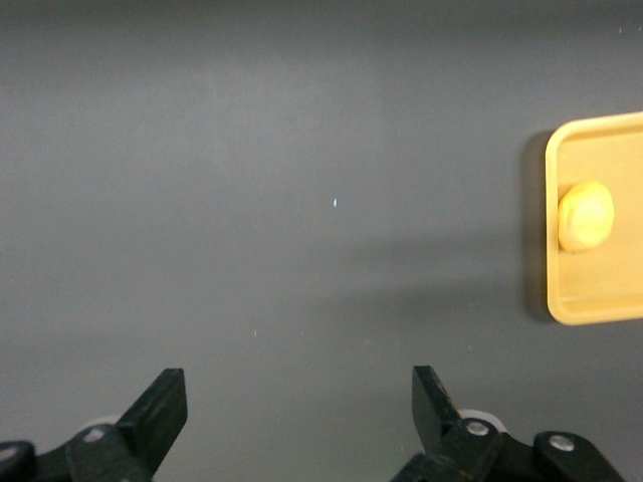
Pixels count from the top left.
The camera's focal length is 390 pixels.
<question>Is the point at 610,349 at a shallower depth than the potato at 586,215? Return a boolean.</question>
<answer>False</answer>
